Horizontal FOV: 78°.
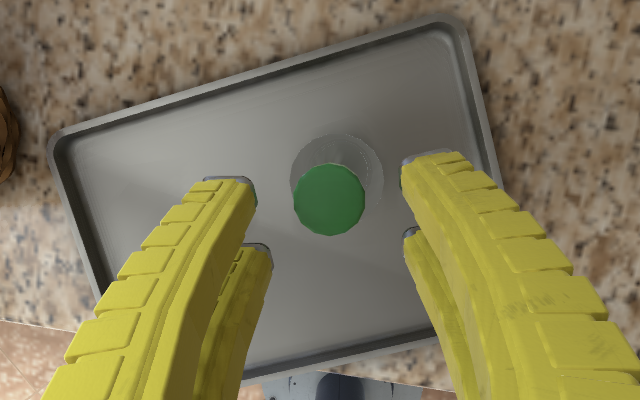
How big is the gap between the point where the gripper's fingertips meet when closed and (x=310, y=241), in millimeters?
237

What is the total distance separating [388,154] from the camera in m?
0.366

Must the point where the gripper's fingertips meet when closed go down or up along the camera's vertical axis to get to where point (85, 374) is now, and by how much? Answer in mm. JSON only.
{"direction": "down", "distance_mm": 24}

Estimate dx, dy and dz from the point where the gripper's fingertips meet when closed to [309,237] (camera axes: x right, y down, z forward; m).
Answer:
(-0.014, 0.027, 0.234)

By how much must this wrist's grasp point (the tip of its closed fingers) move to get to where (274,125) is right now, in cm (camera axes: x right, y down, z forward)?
(-4.6, -7.8, 22.4)

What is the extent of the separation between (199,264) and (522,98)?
346 millimetres

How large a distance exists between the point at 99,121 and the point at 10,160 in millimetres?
105

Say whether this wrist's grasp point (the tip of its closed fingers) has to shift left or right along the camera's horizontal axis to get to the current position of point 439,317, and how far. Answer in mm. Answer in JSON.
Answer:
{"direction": "right", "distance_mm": 31}

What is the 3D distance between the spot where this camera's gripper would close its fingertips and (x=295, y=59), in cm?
23.6

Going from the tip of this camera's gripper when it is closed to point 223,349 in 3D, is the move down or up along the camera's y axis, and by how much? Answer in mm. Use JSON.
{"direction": "down", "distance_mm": 34}

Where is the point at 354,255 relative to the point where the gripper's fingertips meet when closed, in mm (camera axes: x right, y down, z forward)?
(29, 44, 233)

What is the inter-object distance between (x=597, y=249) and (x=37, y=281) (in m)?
0.546

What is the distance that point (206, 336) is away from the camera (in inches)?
4.66

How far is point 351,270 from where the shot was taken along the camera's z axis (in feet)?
1.253

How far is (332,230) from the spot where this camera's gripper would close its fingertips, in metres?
0.007

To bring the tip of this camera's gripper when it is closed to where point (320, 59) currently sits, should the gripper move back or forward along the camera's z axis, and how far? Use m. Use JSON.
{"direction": "forward", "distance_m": 0.201}

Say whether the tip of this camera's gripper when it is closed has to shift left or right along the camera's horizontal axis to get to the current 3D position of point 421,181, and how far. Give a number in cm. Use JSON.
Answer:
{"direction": "right", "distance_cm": 2.7}

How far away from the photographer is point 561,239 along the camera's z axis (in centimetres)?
36.7

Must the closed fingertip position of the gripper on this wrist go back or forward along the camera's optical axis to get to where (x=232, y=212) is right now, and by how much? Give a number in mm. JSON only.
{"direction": "back", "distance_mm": 25}

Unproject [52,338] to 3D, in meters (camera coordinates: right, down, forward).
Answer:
(-0.954, 0.494, 1.422)
